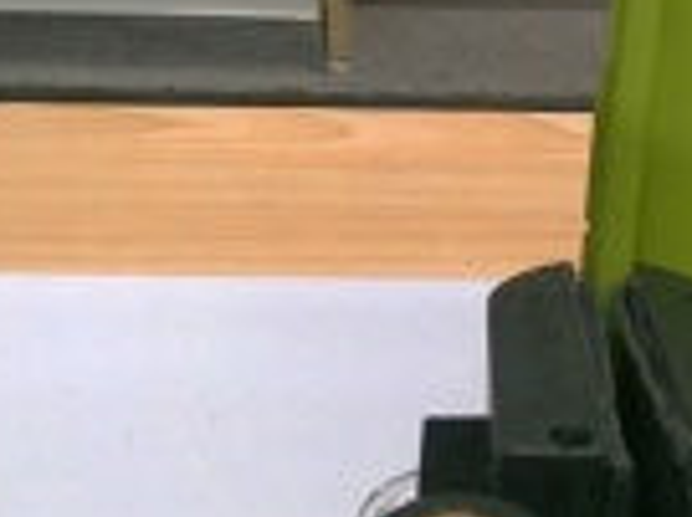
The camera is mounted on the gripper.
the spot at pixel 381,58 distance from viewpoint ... 57.2 inches.
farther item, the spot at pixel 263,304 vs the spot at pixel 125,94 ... The spot at pixel 125,94.
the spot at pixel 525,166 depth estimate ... 13.0 inches.
